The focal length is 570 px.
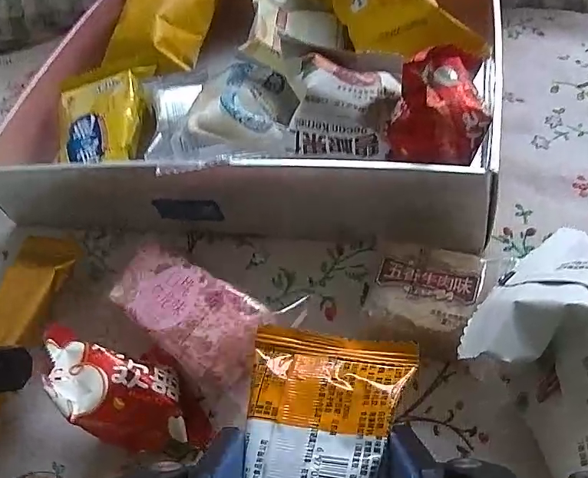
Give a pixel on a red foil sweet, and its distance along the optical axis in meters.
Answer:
(439,110), 0.201 meters

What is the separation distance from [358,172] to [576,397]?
106 mm

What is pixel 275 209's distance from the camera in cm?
23.2

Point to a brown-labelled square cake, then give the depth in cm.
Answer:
[427, 290], 19.5 cm

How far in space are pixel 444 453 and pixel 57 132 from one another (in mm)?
282

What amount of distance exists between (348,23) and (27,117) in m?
0.187

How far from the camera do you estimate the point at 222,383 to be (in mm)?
194

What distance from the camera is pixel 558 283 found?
6.38 inches

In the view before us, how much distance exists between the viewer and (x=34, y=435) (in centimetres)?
21.9

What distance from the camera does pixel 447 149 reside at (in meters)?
0.209

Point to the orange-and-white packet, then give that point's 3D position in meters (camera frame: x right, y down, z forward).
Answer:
(320, 440), at (0.006, 0.049, 0.133)

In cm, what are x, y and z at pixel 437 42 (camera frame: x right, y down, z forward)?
(6.9, -9.7, 26.1)

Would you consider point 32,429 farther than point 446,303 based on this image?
Yes

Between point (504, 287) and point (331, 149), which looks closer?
point (504, 287)

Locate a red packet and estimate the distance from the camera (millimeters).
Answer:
(117,398), 187 millimeters

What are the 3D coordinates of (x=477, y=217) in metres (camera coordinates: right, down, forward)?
(0.068, -0.009, 0.206)

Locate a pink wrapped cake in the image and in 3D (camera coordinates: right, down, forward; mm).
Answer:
(189, 313), at (-38, 27, 204)

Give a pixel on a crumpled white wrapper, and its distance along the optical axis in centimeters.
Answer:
(566, 348), 15.4 centimeters

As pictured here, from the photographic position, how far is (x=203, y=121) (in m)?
0.228

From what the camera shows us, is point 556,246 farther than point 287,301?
No

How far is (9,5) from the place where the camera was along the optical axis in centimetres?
41.4

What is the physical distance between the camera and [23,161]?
30.0 centimetres

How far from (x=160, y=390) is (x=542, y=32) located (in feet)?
0.961
